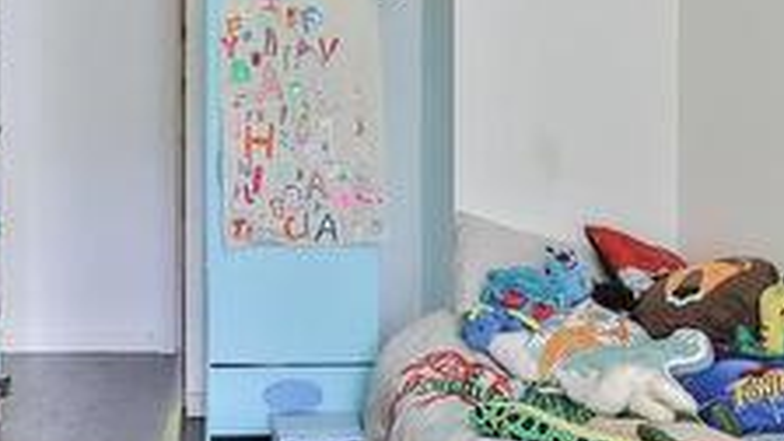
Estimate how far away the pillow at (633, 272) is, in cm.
306.1
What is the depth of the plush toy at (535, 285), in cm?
290.4
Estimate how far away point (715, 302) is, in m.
2.55
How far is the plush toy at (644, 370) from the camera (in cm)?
225.7
